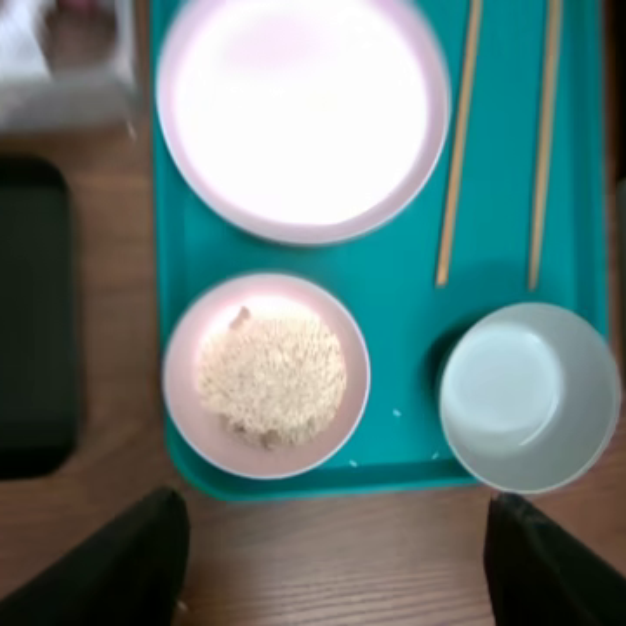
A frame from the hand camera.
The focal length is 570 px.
**Question:** The tray located at 374,270, left of the hand or right of it? Reply in plain English.
**Answer:** Confirmed: right.

**Question:** Looking at this photo, what's the depth of the tray located at 374,270? Reply in plain English.
**Answer:** Estimated at 38.7cm.

